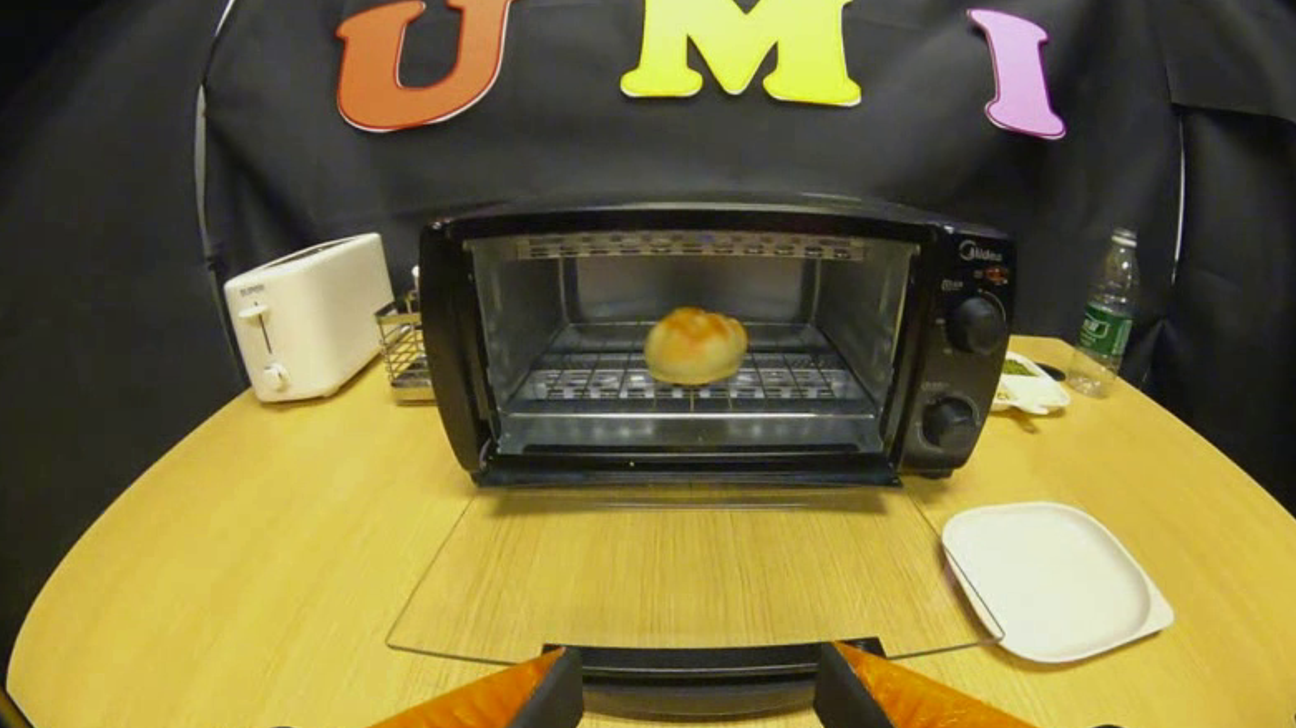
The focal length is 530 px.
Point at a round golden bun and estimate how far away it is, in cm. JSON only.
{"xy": [696, 340], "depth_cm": 33.5}
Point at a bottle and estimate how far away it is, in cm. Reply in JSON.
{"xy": [1109, 310], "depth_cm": 42.0}
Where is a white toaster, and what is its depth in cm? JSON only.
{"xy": [306, 299], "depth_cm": 38.1}
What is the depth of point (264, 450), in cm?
36.0
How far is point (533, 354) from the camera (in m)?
0.39
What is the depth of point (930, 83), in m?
0.56
